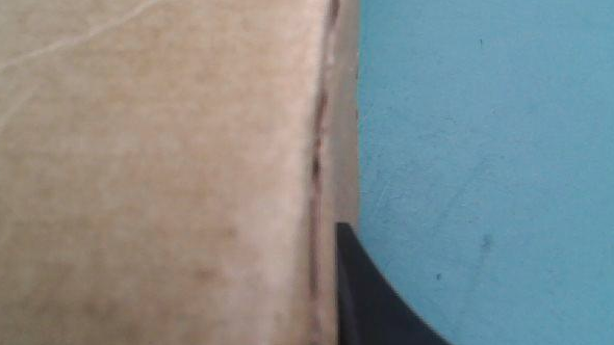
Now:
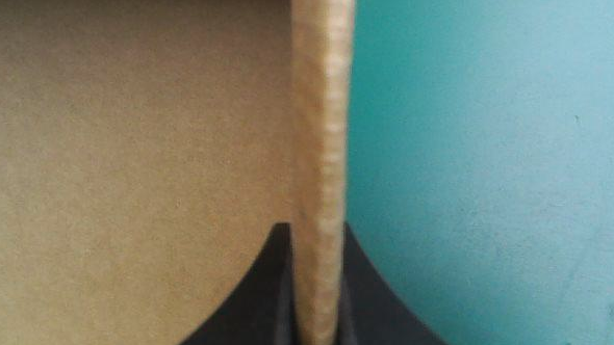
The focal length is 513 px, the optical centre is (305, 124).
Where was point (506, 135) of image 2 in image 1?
[409, 51]
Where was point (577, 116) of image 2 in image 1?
[485, 40]
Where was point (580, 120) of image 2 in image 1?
[487, 44]
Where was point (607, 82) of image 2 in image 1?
[520, 9]
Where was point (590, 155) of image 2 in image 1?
[493, 82]
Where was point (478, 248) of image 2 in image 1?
[362, 170]
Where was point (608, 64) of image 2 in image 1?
out of view
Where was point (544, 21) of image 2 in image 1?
out of view
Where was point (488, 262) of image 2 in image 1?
[372, 186]
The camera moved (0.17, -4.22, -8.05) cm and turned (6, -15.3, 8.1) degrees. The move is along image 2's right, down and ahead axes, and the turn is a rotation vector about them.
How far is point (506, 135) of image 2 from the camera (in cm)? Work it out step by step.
Match in image 1: (409, 51)
Lens distortion: small
Corrected for the turn = (409, 51) rotated by (-6, 15.3, -8.1) degrees = (552, 76)
Shift in y = 76 - 135 = -59 px
Pixels from centre = 76 - 124 = -48 px
Depth = (focal length * move down - pixels from centre * move ahead) / shift = (513 * (-4.22) - (-48) * (-8.05)) / (-59) = (-2164.86 - 386.4) / (-59) = -2551.26 / (-59) = 43.2 cm
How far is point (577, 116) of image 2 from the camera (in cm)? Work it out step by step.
Match in image 1: (485, 40)
Lens distortion: small
Corrected for the turn = (485, 40) rotated by (-6, 15.3, -8.1) degrees = (642, 49)
Shift in y = 49 - 116 = -67 px
Pixels from centre = 49 - 124 = -75 px
Depth = (focal length * move down - pixels from centre * move ahead) / shift = (513 * (-4.22) - (-75) * (-8.05)) / (-67) = (-2164.86 - 603.75) / (-67) = -2768.61 / (-67) = 41.3 cm
